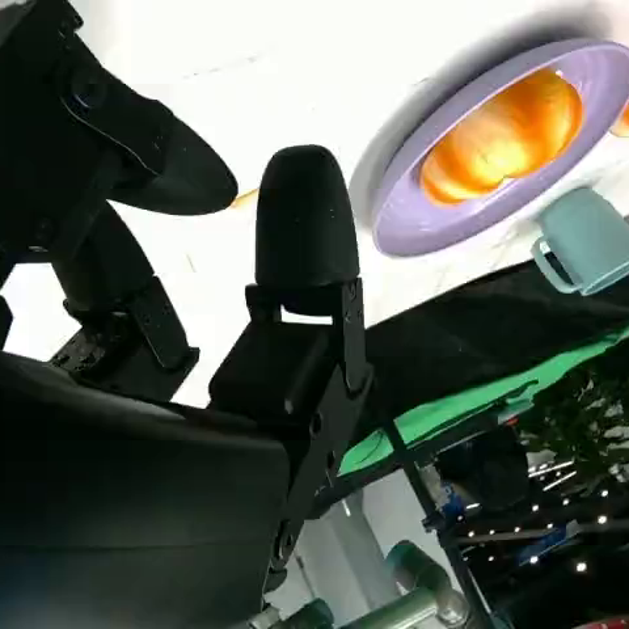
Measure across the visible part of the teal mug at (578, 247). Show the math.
True span: about 9.4 cm
Opposite edges: (542, 273), (622, 216)
Span in the image = sqrt((622 - 542)^2 + (273 - 216)^2) = 98 px
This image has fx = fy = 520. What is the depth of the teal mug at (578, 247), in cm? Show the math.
Depth = focal length * true span / span in the image = 520 * 9.4 / 98 = 49.9 cm
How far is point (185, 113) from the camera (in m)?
0.223
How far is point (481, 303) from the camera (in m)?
1.037
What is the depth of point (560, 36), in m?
0.291
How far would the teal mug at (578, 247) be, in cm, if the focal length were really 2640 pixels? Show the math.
Depth = focal length * true span / span in the image = 2640 * 9.4 / 98 = 253.2 cm
